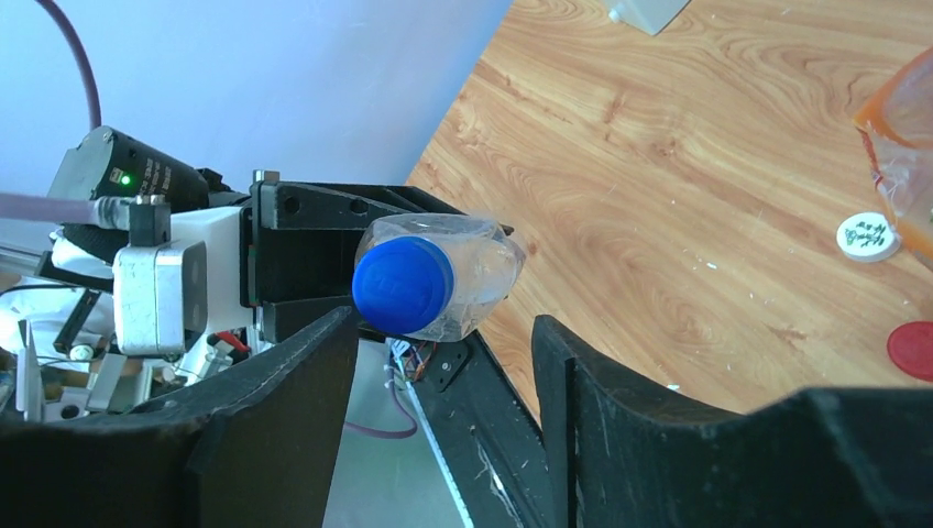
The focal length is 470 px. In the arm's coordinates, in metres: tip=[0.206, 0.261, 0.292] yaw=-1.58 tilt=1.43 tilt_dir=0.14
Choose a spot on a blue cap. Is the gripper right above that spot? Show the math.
Blue cap: at (403, 275)
Where the gripper would land: (442, 318)
Gap right in the picture ≈ 0.001 m
Gap up in the picture ≈ 0.009 m
Picture right, in the arm's axes = (cos(yaw), sin(yaw)) = (cos(-1.58), sin(-1.58)) = (-0.009, -1.000)
Picture up, in the arm's axes = (-sin(yaw), cos(yaw)) = (1.000, -0.009)
Move = gap right · picture right + gap up · picture up = 0.001 · (-0.009, -1.000) + 0.009 · (1.000, -0.009) = (0.009, -0.001) m
New position = tip + move = (0.206, 0.261) + (0.009, -0.001) = (0.215, 0.260) m
Distance to move = √(0.009² + (-0.001)²) = 0.009 m
Lined up (within 0.02 m)? 0.009 < 0.02, so yes
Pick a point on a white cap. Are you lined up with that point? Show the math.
White cap: at (866, 237)
Where the gripper would land: (442, 318)
Gap right in the picture ≈ 0.090 m
Gap up in the picture ≈ 0.095 m
Picture right, in the arm's axes = (cos(yaw), sin(yaw)) = (cos(-1.58), sin(-1.58)) = (-0.009, -1.000)
Picture up, in the arm's axes = (-sin(yaw), cos(yaw)) = (1.000, -0.009)
Move = gap right · picture right + gap up · picture up = 0.090 · (-0.009, -1.000) + 0.095 · (1.000, -0.009) = (0.094, -0.091) m
New position = tip + move = (0.206, 0.261) + (0.094, -0.091) = (0.300, 0.170) m
Distance to move = √(0.094² + (-0.091)²) = 0.131 m
Lined up (within 0.02 m)? 0.131 ≥ 0.02, so no
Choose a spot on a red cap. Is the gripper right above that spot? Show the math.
Red cap: at (902, 341)
Where the gripper would land: (442, 318)
Gap right in the picture ≈ 0.085 m
Gap up in the picture ≈ 0.030 m, after correcting for the viewing angle (in raw pixels, the point is below the landing spot)
Picture right, in the arm's axes = (cos(yaw), sin(yaw)) = (cos(-1.58), sin(-1.58)) = (-0.009, -1.000)
Picture up, in the arm's axes = (-sin(yaw), cos(yaw)) = (1.000, -0.009)
Move = gap right · picture right + gap up · picture up = 0.085 · (-0.009, -1.000) + 0.030 · (1.000, -0.009) = (0.029, -0.085) m
New position = tip + move = (0.206, 0.261) + (0.029, -0.085) = (0.235, 0.176) m
Distance to move = √(0.029² + (-0.085)²) = 0.090 m
Lined up (within 0.02 m)? 0.090 ≥ 0.02, so no
